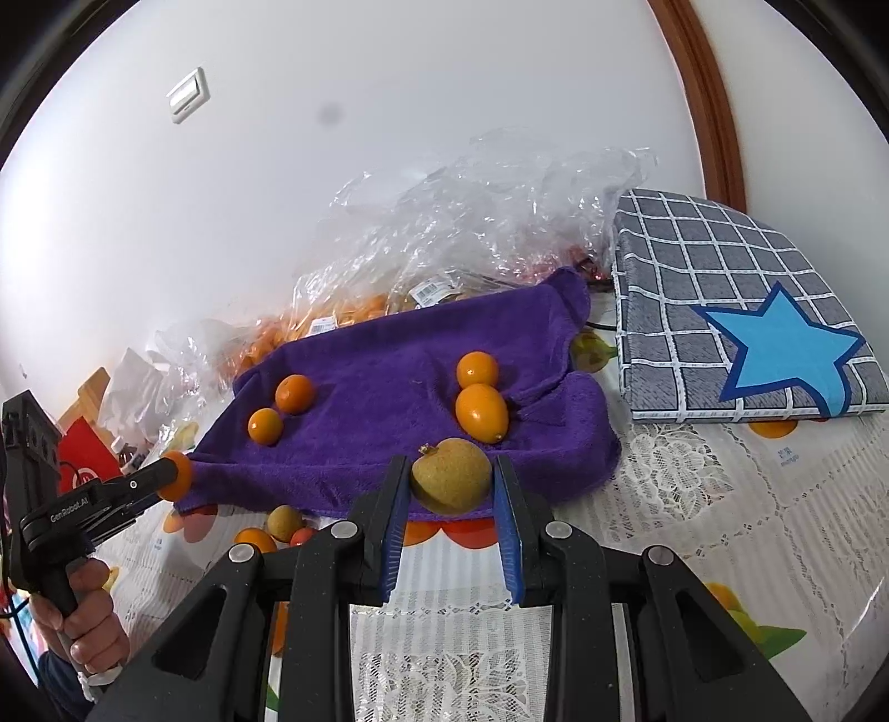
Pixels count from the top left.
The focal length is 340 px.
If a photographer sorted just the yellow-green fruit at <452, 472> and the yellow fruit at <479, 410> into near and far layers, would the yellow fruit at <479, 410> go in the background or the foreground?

the background

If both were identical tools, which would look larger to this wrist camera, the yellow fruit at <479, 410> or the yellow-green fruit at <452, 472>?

the yellow-green fruit

